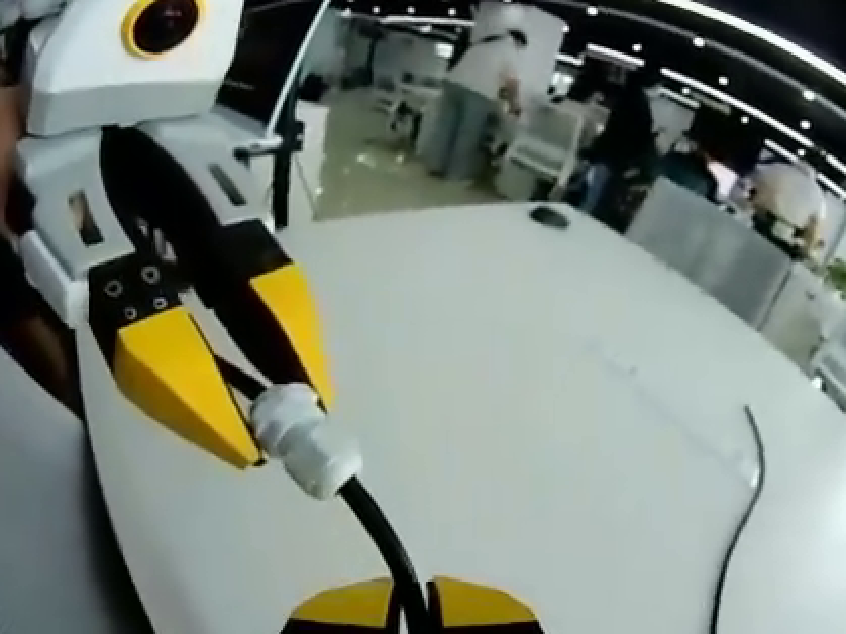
Tell me the distance between the camera and the gland. Measure in millimetres. 101 mm
Any idea how wide the gland is (millimetres)? 17 mm
